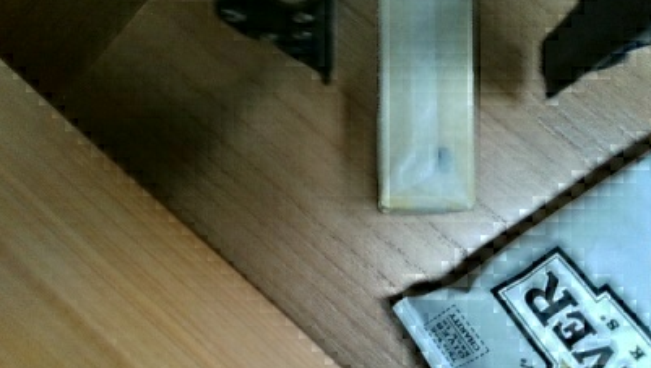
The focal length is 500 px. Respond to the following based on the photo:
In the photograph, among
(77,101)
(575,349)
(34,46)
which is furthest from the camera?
(77,101)

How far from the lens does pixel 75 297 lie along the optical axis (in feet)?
0.33

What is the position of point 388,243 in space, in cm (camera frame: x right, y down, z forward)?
(2.4, 2.3, 19.1)

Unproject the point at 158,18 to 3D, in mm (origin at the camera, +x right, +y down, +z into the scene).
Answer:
(-68, -67, 205)

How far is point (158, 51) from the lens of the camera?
0.20 meters

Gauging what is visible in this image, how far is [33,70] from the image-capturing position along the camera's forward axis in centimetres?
18.4

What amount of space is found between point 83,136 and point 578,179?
0.545ft

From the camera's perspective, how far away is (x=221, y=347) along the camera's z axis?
99mm

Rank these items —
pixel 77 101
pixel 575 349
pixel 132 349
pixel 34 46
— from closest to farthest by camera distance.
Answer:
pixel 132 349 < pixel 575 349 < pixel 34 46 < pixel 77 101

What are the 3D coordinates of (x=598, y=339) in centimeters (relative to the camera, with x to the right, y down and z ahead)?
(8.2, 4.7, 15.0)

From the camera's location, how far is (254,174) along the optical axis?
19.7 centimetres

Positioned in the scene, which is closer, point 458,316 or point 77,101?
point 458,316

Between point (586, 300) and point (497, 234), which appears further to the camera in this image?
point (497, 234)

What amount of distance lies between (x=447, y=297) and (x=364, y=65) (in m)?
0.09

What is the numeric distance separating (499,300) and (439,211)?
0.113ft

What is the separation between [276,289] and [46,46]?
0.12 meters

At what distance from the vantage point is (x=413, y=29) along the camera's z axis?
0.16 meters

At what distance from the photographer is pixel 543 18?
0.19 meters

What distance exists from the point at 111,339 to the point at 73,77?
0.459ft

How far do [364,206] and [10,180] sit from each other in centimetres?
12.0

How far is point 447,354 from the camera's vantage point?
6.80 inches

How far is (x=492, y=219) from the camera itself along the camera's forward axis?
188mm

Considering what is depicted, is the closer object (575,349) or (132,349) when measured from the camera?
(132,349)
